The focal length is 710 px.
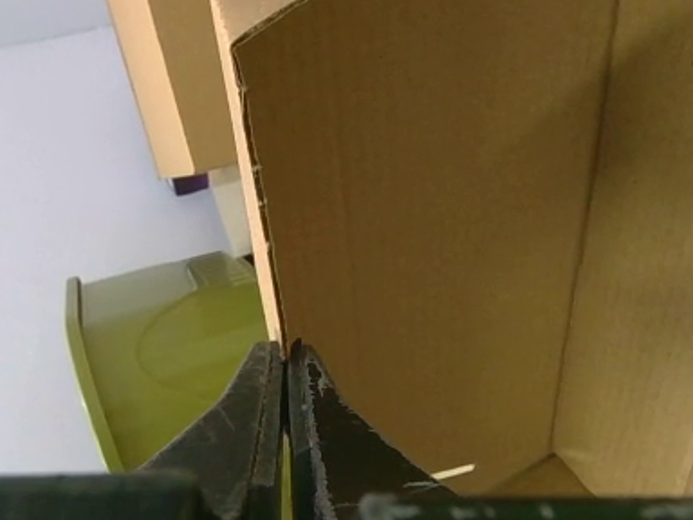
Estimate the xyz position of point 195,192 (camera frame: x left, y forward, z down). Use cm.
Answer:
(17.7, 82.3, -7.9)

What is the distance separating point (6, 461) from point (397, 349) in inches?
26.38

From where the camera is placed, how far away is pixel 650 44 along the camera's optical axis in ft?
0.540

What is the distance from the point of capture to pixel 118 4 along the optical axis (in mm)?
547

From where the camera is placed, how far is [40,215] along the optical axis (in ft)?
2.537

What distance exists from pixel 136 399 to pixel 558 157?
0.340 meters

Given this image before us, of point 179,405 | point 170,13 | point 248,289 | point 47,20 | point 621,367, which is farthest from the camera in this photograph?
point 47,20

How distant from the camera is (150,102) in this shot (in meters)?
0.543

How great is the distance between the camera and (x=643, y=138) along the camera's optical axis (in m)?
0.174

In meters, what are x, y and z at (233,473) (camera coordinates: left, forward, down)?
(0.013, 0.079, 0.024)

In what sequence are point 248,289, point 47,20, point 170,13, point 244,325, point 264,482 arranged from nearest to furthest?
1. point 264,482
2. point 170,13
3. point 244,325
4. point 248,289
5. point 47,20

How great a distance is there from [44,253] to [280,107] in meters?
0.698

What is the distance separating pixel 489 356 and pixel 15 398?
0.666 meters

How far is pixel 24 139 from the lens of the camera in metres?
0.782

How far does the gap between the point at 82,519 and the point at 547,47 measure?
16.3 cm

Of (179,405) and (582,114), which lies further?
(179,405)

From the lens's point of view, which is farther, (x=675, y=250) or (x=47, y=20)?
(x=47, y=20)

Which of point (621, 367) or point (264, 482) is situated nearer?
point (264, 482)

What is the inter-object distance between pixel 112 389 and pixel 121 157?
0.433 metres

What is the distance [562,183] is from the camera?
193 mm

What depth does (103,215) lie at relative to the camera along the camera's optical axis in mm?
793

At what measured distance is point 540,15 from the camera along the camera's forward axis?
16.5cm

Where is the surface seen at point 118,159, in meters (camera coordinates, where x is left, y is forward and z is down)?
(0.265, 0.808, -0.116)
